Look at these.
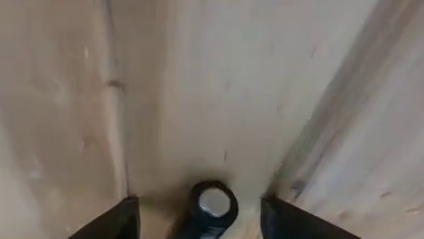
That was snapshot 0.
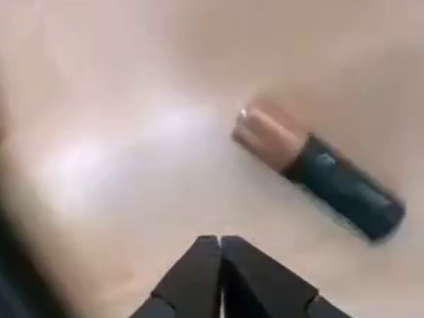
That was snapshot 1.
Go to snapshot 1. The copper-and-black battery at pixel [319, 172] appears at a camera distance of 12 centimeters.
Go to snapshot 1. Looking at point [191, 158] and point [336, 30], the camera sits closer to point [336, 30].
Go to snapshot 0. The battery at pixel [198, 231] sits 10 centimeters from the camera.
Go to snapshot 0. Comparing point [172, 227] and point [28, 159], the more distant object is point [172, 227].
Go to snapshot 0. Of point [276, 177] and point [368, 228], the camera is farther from point [368, 228].
